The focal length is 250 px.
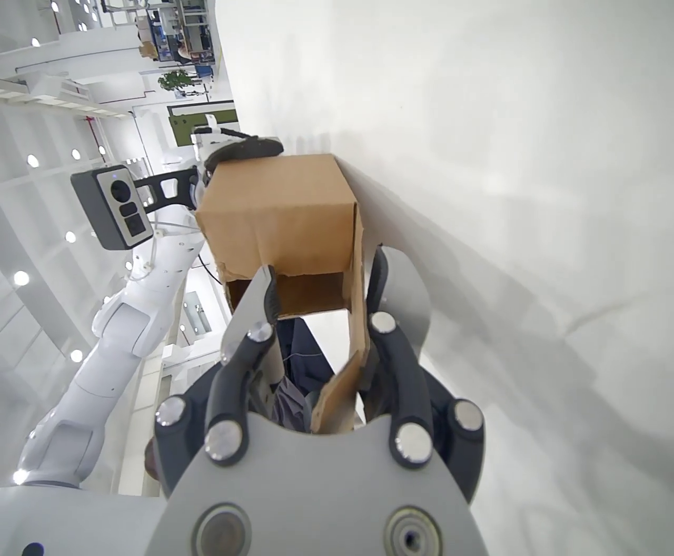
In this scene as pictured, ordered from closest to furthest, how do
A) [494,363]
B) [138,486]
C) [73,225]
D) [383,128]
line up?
[494,363], [383,128], [138,486], [73,225]

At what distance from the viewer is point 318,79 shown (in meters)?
0.163

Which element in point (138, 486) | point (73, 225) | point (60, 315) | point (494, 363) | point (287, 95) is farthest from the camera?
point (73, 225)

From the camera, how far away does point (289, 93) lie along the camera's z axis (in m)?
0.218

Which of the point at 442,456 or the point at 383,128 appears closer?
the point at 442,456

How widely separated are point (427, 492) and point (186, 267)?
1.410ft

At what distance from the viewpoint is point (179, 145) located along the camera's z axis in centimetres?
70.9

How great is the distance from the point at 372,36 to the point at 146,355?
22.25 inches

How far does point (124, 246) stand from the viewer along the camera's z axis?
204mm

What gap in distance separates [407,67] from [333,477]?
0.428 feet

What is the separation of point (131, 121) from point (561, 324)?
24.835 ft

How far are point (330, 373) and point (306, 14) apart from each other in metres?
0.827

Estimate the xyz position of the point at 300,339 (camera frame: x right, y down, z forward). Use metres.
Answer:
(-0.100, 0.258, 0.818)

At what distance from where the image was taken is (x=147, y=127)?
529.7cm

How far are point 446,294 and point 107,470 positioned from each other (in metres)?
5.673

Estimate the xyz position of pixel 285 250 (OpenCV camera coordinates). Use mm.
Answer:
(-24, -6, 133)

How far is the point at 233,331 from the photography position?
0.089m

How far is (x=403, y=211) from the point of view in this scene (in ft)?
0.404

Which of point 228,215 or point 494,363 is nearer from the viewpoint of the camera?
point 494,363

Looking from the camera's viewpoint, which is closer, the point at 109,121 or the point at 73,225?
the point at 73,225

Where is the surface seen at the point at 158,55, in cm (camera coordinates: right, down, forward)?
(-287.1, -343.2, 386.3)

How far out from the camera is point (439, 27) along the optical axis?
75 millimetres

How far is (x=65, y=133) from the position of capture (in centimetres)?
440.5
